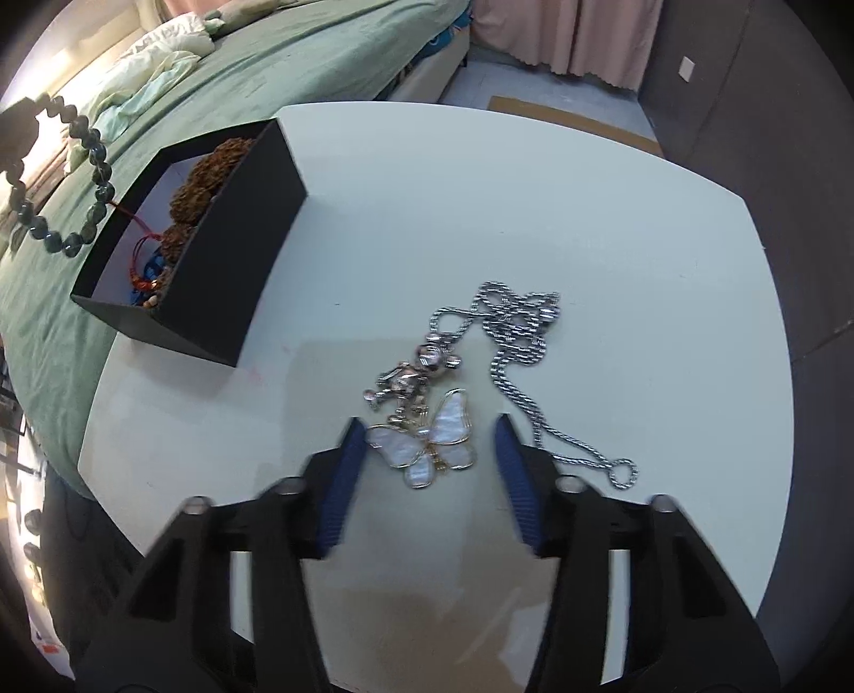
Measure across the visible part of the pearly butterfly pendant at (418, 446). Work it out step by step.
True size ≈ 3.6 cm
Edge pixels: (387, 461), (470, 424)
Apparent size = √((470 − 387)² + (461 − 424)²) = 91 px
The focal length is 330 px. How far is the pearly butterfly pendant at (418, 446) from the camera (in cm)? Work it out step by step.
Depth = focal length × true size / apparent size = 330 × 3.6 / 91 = 13.1 cm
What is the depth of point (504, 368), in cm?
13.4
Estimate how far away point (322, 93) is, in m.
0.310
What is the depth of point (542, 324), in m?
0.139
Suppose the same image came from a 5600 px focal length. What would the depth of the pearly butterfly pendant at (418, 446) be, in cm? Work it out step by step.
Depth = focal length × true size / apparent size = 5600 × 3.6 / 91 = 221.5 cm
